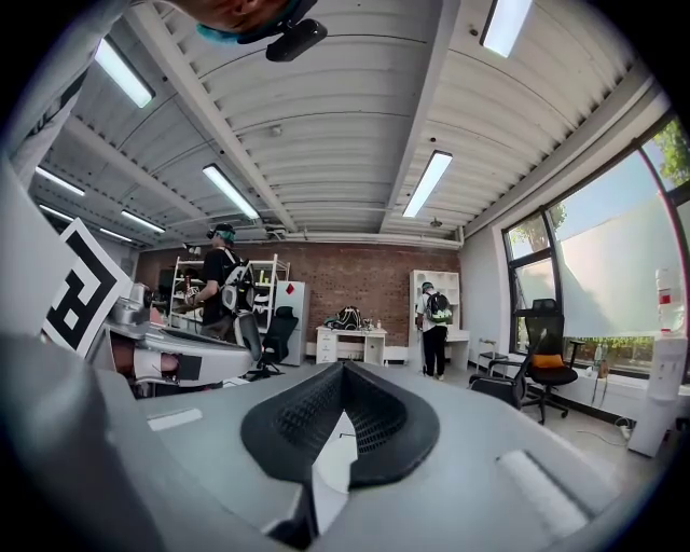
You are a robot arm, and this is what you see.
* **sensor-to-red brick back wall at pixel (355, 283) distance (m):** 3.31
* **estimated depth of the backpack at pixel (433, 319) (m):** 2.09
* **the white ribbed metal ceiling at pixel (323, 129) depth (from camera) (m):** 1.30
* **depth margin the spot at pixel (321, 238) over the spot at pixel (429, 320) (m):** 1.07
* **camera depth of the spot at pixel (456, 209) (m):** 2.43
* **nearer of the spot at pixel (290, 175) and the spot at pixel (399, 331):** spot at pixel (290, 175)
